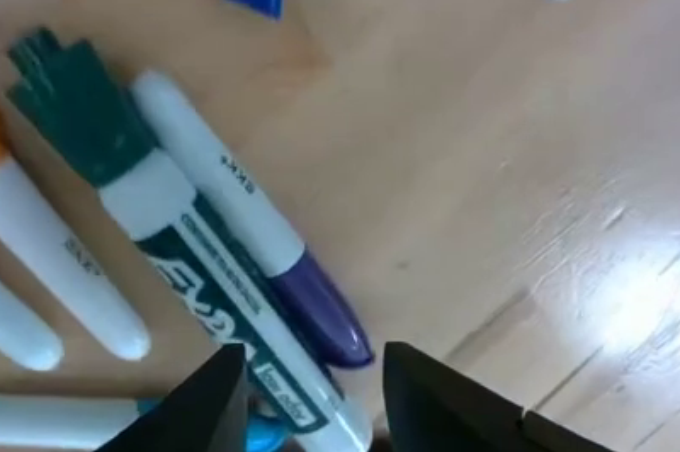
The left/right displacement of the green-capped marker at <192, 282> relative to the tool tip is 27 mm to the left.
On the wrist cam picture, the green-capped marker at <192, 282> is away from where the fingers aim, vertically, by 14 mm up.
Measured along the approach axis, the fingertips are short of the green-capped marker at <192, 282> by 12 mm.
